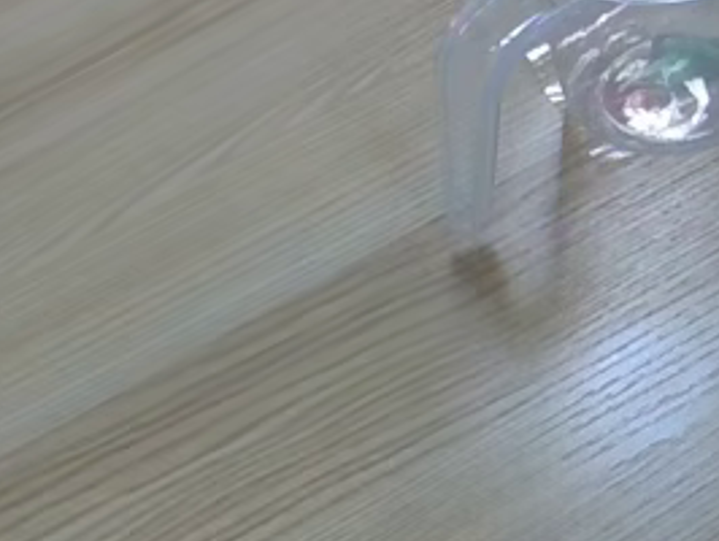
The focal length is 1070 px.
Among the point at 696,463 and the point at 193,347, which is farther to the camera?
the point at 193,347

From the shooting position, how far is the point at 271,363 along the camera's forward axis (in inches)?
14.39

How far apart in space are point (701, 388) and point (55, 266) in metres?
0.245

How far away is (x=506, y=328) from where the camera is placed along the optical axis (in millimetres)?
351

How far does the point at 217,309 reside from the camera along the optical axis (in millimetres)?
384

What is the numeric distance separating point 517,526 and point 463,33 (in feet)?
0.481

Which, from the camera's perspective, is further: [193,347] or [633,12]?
[193,347]

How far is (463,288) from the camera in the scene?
36.4cm

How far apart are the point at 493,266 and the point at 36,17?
281mm

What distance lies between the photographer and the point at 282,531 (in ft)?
1.081

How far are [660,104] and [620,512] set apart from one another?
12.8 cm

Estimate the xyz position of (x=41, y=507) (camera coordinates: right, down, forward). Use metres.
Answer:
(-0.108, 0.080, 0.355)

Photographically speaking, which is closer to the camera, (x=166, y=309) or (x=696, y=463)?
(x=696, y=463)

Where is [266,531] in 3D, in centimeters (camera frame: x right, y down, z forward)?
(-2.9, 8.1, 33.1)

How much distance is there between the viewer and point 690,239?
0.352 m

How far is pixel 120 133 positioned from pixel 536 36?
0.205 metres

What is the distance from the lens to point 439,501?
323 mm

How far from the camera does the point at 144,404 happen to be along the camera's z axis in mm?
369

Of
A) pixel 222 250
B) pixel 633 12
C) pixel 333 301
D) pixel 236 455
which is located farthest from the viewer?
pixel 222 250

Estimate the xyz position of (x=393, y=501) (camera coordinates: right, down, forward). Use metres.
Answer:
(0.010, 0.071, 0.327)

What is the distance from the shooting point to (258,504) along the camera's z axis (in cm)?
33.7

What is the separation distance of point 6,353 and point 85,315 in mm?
33

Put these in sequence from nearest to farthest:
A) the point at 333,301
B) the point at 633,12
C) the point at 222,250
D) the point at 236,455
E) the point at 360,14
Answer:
1. the point at 633,12
2. the point at 236,455
3. the point at 333,301
4. the point at 222,250
5. the point at 360,14
